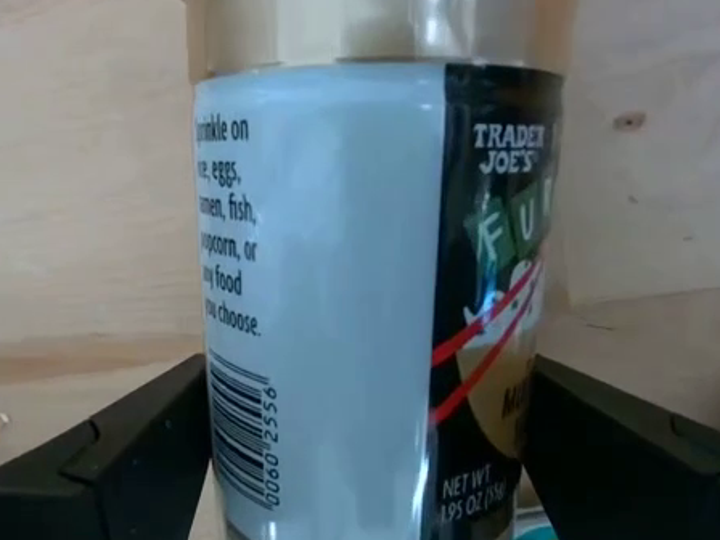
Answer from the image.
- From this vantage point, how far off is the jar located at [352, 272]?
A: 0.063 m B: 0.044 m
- A
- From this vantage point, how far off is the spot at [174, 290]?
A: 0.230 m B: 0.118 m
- B
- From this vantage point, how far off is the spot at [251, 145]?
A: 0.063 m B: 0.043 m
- A
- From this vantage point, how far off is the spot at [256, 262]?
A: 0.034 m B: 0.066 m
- B
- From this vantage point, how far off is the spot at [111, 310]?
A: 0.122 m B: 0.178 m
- A
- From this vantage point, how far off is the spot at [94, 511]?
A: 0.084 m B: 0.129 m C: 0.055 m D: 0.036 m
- C
